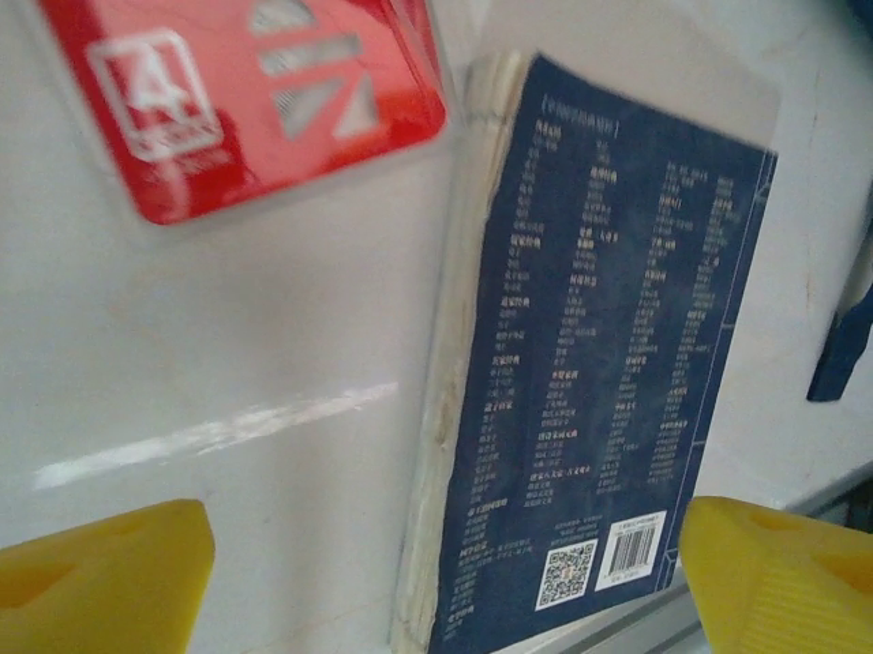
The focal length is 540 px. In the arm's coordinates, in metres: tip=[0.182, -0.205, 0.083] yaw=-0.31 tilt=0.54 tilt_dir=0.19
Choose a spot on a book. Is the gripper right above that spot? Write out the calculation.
Book: at (604, 221)
Spot straight below the gripper: (342, 409)
Offset right in the picture ≈ 0.078 m
Offset up in the picture ≈ 0.049 m
Picture right, in the arm's axes = (cos(yaw), sin(yaw)) = (cos(-0.31), sin(-0.31)) = (0.952, -0.305)
Picture up, in the arm's axes = (-sin(yaw), cos(yaw)) = (0.305, 0.952)
Move = offset right × picture right + offset up × picture up = 0.078 × (0.952, -0.305) + 0.049 × (0.305, 0.952) = (0.089, 0.023) m
New position = tip + move = (0.182, -0.205) + (0.089, 0.023) = (0.271, -0.182) m
Distance to move = √(0.089² + 0.023²) = 0.092 m
Lined up (within 0.02 m)? 0.092 ≥ 0.02, so no
